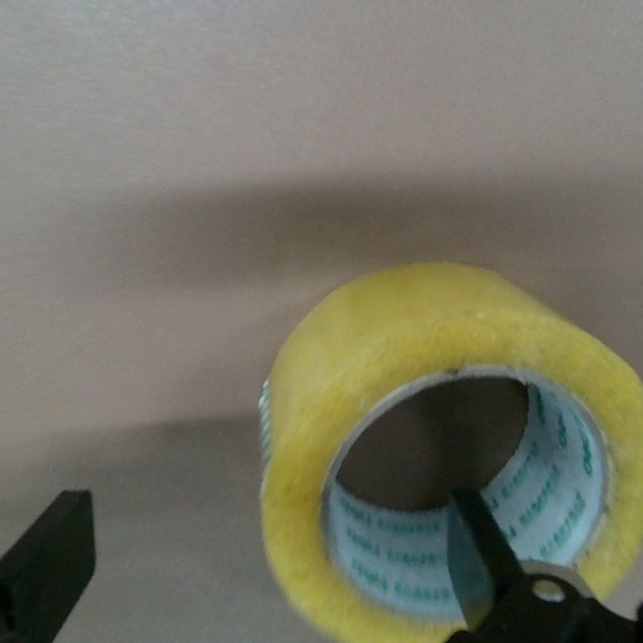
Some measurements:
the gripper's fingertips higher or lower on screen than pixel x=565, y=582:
higher
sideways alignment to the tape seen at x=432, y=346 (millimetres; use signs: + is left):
-38
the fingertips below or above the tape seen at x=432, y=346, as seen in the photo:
below
